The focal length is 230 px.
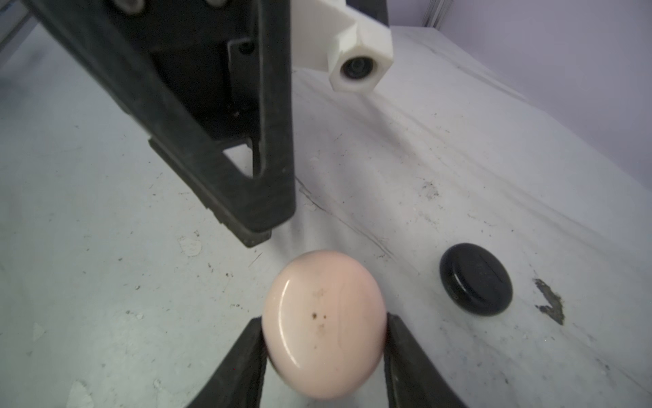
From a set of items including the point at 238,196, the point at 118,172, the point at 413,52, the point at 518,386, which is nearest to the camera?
the point at 238,196

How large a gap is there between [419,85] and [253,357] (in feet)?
1.313

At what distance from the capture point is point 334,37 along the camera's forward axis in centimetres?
12.1

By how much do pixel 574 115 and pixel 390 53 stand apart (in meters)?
0.449

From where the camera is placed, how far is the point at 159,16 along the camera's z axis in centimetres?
6.1

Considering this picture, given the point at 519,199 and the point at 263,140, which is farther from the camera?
the point at 519,199

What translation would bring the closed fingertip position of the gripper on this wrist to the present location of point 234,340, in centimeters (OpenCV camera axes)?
(-5.3, 2.7, 4.0)

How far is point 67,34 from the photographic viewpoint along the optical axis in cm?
4.9

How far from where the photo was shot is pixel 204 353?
129mm

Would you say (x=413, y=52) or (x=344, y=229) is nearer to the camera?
(x=344, y=229)

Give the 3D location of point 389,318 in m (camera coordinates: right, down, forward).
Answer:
(0.026, 0.043, 0.090)

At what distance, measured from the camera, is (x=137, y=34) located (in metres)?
0.062

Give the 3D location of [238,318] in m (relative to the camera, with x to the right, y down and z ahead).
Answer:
(-0.052, 0.069, 0.142)

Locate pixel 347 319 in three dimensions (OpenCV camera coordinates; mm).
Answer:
(9, 41, 83)

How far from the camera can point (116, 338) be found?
12.7cm

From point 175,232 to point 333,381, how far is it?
0.483 feet

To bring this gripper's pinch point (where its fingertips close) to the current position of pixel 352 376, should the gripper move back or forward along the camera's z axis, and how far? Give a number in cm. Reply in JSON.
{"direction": "back", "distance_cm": 1.8}

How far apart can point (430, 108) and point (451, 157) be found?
0.094 meters

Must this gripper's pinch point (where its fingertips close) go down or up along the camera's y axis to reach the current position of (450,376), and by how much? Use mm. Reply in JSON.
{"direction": "down", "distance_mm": 52}

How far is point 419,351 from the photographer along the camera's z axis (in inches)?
2.85

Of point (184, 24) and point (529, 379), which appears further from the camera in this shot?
point (529, 379)

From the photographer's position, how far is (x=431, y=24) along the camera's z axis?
0.567 m

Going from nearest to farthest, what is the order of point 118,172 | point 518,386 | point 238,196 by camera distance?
1. point 238,196
2. point 518,386
3. point 118,172

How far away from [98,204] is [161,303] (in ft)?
0.303

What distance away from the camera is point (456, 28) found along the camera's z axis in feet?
1.745

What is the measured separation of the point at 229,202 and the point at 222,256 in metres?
0.115

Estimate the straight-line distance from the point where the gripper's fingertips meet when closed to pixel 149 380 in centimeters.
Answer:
10.1
